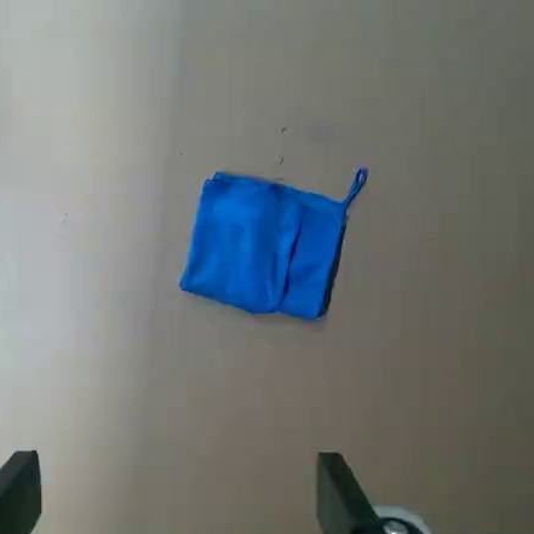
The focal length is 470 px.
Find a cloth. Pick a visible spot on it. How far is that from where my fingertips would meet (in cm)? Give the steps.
Where the fingertips would meet: pixel (181, 457), depth ~ 15.6 cm
Cloth: pixel (267, 236), depth ~ 54.4 cm
Ahead = object depth - fingertip depth = 54.4 - 15.6 = 38.8 cm
Right of the fingertips ~ 7.7 cm
Down from the fingertips ~ -11.9 cm
Total distance = sqrt(ahead**2 + right**2 + down**2) = sqrt(38.8**2 + 7.7**2 + (-11.9)**2) = 41.3 cm
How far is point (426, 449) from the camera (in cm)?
57.9
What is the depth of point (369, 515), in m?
0.106
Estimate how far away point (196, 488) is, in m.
0.599
